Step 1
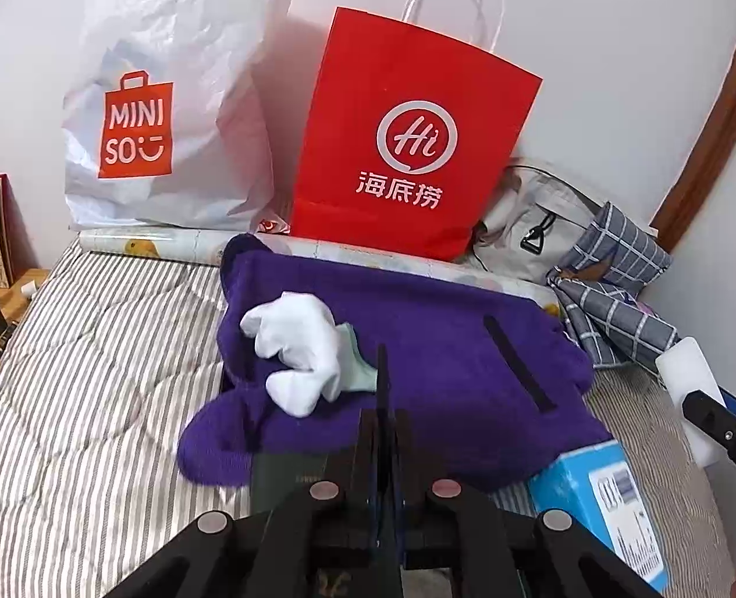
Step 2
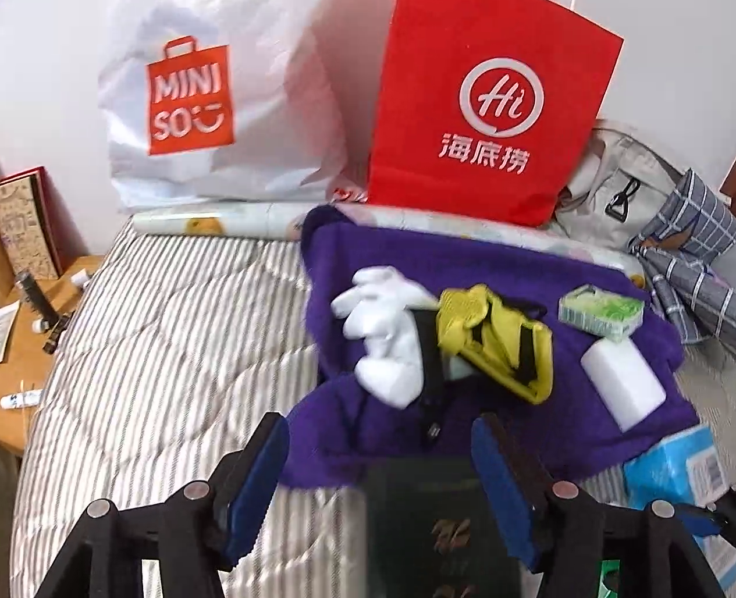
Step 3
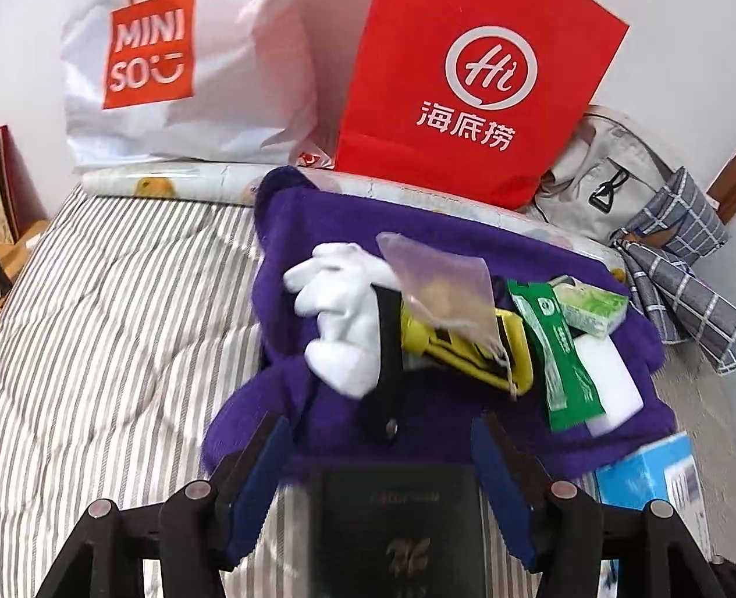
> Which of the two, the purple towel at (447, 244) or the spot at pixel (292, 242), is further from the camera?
The purple towel at (447, 244)
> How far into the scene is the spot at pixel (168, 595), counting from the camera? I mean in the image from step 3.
39 mm
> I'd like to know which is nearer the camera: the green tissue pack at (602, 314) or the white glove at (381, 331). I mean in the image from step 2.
The white glove
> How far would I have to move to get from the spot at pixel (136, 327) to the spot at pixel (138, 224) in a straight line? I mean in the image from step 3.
106 mm
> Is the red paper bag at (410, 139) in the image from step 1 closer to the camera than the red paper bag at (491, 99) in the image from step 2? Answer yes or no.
No
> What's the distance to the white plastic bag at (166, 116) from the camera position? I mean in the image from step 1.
250 mm
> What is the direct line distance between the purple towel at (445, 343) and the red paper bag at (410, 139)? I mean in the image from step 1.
217 mm
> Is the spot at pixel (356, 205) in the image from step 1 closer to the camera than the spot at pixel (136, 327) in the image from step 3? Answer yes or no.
No
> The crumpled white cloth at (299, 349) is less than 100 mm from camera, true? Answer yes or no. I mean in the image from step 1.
No
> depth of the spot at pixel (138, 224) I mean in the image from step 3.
261 mm
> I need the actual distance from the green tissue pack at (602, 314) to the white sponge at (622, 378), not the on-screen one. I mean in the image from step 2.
60 mm
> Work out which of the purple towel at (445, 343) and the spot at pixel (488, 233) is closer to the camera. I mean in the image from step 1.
The purple towel at (445, 343)
